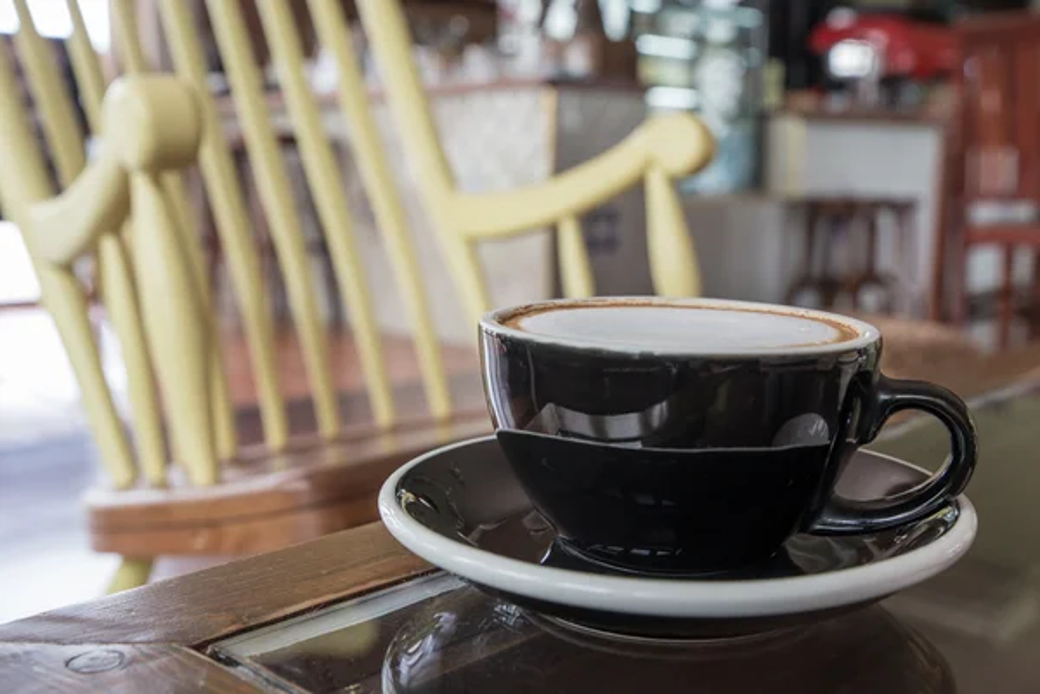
[request] Find the depth of the white saucer.
A) 37cm B) 60cm
[reply] A
[request] Estimate the distance that separates the black coffee cup located at column 699, row 425 and the white saucer located at column 760, row 599.
A) 10cm B) 5cm C) 3cm
[reply] B
[request] What distance is the black coffee cup located at column 699, row 425 from the camera at?
A) 40cm B) 18cm
[reply] A
[request] Compute the depth of point column 680, row 453 in camera coordinates.
A) 19cm B) 40cm
[reply] B
